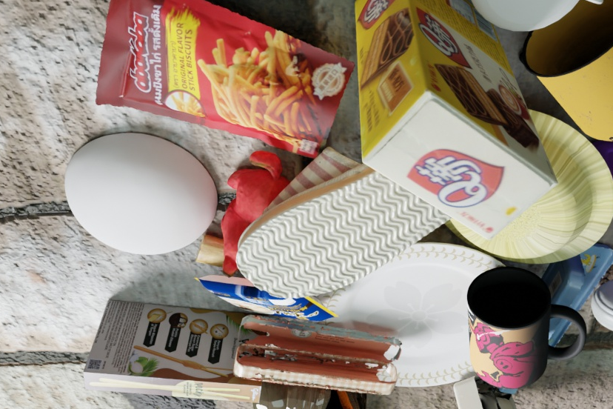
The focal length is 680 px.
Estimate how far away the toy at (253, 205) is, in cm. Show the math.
Endpoints: (281, 166), (222, 267)
Real size: about 11.3 cm
Apparent size = sqrt((281 - 222)^2 + (267 - 166)^2) = 117 px
Depth = focal length * real size / apparent size = 680 * 11.3 / 117 = 65.7 cm
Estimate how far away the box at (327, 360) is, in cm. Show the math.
Endpoints: (236, 351), (397, 372)
Real size: about 18.0 cm
Apparent size = sqrt((397 - 236)^2 + (372 - 351)^2) = 162 px
Depth = focal length * real size / apparent size = 680 * 18.0 / 162 = 75.6 cm
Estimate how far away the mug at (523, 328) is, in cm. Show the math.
Endpoints: (515, 267), (515, 390)
Real size: about 12.6 cm
Apparent size = 390 - 267 = 123 px
Depth = focal length * real size / apparent size = 680 * 12.6 / 123 = 69.7 cm
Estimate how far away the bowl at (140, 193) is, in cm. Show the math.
Endpoints: (65, 193), (217, 193)
Real size: about 15.1 cm
Apparent size = 217 - 65 = 152 px
Depth = focal length * real size / apparent size = 680 * 15.1 / 152 = 67.6 cm
